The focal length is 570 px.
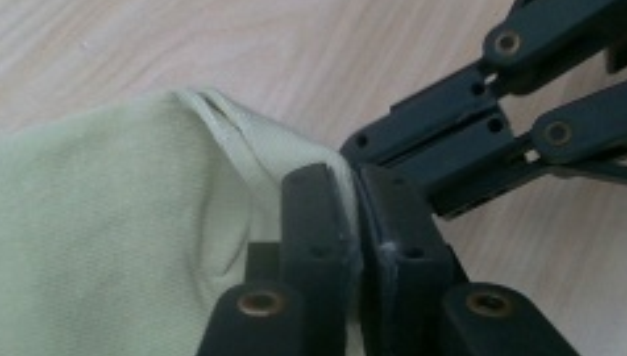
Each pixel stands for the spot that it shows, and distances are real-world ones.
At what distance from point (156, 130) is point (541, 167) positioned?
0.089m

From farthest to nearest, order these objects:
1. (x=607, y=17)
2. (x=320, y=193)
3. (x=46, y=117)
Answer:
(x=46, y=117) > (x=607, y=17) > (x=320, y=193)

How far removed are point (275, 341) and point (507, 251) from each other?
113 millimetres

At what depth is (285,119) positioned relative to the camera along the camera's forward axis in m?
0.167

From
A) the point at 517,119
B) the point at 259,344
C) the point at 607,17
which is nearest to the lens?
the point at 259,344

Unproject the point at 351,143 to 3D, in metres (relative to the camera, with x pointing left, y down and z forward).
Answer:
(-0.007, -0.007, 0.114)

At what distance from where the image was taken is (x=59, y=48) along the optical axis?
164 mm

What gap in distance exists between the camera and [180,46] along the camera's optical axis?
0.172 metres

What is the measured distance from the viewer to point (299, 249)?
82 mm

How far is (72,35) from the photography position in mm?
167

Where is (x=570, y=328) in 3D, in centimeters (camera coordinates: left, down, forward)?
(-6.9, 4.0, 15.7)

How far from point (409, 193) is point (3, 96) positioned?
12.1cm

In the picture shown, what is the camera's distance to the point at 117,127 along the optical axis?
140 mm

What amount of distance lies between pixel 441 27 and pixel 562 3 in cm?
7.6

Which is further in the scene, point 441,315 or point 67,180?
point 67,180

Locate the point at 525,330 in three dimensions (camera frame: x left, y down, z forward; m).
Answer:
(-0.025, 0.018, 0.068)

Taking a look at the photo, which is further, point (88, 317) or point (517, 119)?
point (517, 119)

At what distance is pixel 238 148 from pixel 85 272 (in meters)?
0.044

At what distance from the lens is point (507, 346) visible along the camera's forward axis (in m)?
0.065

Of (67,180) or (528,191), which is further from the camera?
(528,191)

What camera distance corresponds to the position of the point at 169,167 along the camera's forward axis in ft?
0.452

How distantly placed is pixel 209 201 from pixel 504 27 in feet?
0.256

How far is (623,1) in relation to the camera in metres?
0.116
